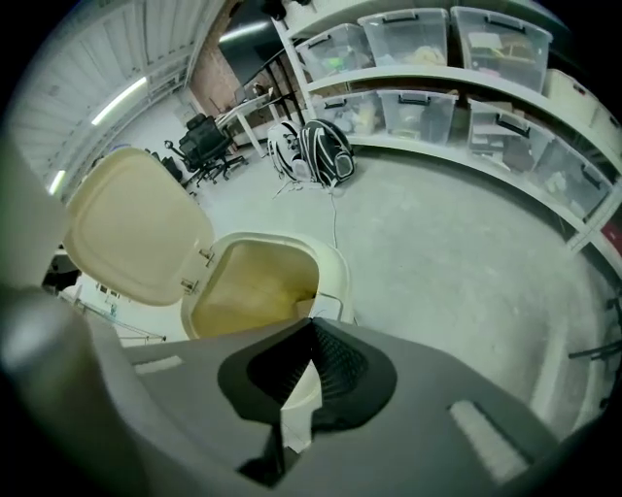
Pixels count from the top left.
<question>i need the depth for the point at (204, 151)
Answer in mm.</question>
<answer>1801 mm.</answer>
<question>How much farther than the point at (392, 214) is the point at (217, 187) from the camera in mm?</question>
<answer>Just about 1200 mm.</answer>
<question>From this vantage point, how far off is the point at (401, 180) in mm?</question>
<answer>The depth is 757 mm.</answer>
